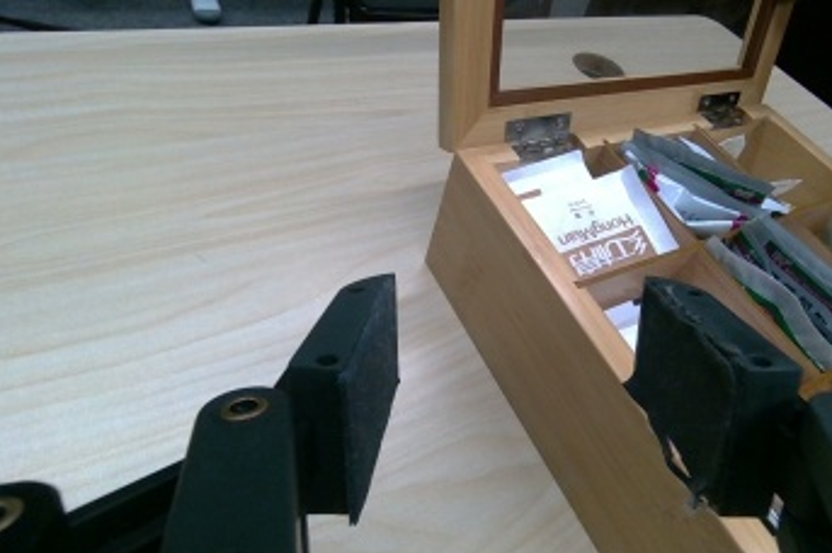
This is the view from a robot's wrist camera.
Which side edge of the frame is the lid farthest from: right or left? left
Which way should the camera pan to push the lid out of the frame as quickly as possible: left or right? left
